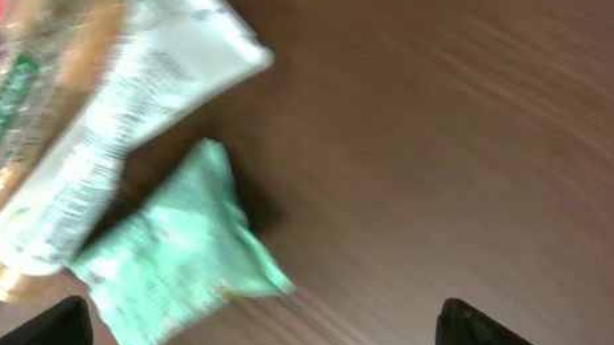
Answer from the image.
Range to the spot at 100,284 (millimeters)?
The spot at 100,284 sits about 246 millimeters away.
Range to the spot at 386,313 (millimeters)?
The spot at 386,313 sits about 247 millimeters away.
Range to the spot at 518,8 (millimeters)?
The spot at 518,8 sits about 220 millimeters away.
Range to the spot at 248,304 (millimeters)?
The spot at 248,304 sits about 258 millimeters away.
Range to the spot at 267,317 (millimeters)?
The spot at 267,317 sits about 258 millimeters away.
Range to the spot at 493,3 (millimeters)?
The spot at 493,3 sits about 222 millimeters away.
